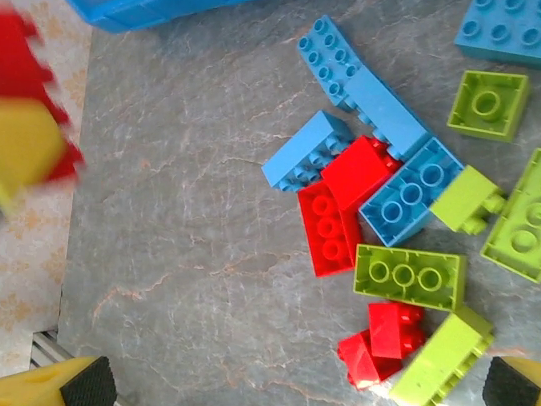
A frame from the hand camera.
If this shot were displayed mirrored, like a selfie preview, is the small light blue brick at (534, 30) on the left or right of the longer lime brick at (420, 278)?
left

If you subtract the horizontal image position of the longer lime brick at (420, 278) from that of the small light blue brick at (534, 30), measured from the left edge, is the result positive?
yes

